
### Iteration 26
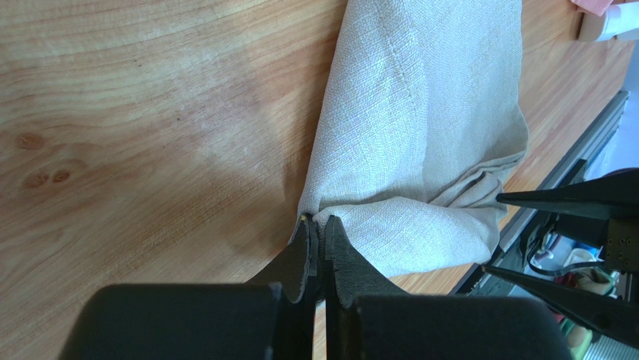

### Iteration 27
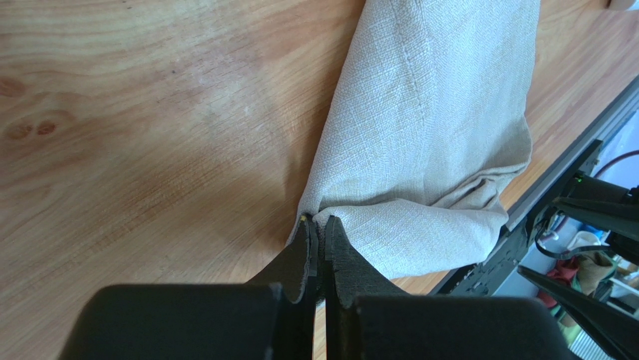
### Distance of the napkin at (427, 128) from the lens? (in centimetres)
17.9 centimetres

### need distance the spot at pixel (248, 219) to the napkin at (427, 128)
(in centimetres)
10.9 centimetres

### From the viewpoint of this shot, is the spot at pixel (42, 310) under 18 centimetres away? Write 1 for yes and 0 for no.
1

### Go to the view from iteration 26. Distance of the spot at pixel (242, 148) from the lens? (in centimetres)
12.4 centimetres

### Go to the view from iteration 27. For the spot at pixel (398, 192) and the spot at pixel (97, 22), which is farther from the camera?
the spot at pixel (398, 192)

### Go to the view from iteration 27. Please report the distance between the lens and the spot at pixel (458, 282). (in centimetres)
34.6 centimetres

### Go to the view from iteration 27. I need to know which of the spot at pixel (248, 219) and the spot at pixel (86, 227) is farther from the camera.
the spot at pixel (248, 219)

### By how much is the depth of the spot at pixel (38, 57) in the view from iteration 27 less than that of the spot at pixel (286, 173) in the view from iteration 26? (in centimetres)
6.4 centimetres

